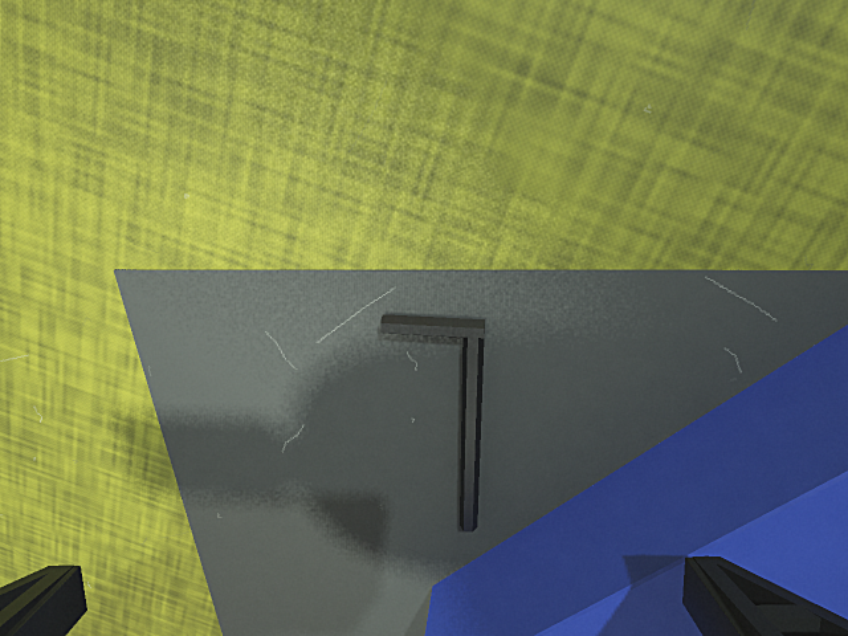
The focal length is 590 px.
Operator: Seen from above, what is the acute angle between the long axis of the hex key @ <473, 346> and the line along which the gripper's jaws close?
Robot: 89°
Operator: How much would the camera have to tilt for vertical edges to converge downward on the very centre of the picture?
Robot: 27°
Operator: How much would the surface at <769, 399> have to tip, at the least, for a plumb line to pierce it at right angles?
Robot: 90°
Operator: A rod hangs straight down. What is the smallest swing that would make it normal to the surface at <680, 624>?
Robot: 0°
